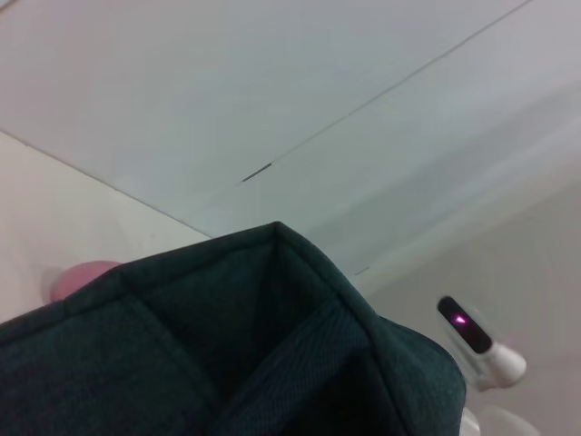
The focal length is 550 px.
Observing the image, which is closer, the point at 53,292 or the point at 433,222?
the point at 53,292

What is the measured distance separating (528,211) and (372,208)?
32.09 inches

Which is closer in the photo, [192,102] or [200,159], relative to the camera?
[192,102]

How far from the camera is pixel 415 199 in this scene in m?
1.062

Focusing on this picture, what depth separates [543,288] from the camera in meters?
1.586

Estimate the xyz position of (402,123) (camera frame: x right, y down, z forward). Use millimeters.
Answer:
(162, -133, 762)

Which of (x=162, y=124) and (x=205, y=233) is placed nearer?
(x=162, y=124)

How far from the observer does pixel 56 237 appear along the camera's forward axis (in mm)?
461

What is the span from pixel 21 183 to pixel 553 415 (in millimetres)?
1570

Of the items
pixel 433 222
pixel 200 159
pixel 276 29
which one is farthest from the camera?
pixel 433 222

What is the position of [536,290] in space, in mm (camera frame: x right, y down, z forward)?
(718, 199, 1589)

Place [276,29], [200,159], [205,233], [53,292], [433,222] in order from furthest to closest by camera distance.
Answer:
[433,222] → [205,233] → [200,159] → [276,29] → [53,292]

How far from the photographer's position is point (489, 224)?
157.0 centimetres

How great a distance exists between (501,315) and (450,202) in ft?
1.929

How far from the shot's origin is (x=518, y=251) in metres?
1.613

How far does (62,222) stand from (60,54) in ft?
0.470

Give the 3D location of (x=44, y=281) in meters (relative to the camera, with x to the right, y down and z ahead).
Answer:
(-0.179, 0.045, 0.416)

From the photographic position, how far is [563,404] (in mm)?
1552

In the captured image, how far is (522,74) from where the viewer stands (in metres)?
0.785

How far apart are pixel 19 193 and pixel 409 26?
1.335ft

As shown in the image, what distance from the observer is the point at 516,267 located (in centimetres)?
160.9

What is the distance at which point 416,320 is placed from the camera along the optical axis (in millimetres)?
1649

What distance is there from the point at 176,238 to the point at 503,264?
1.203 metres
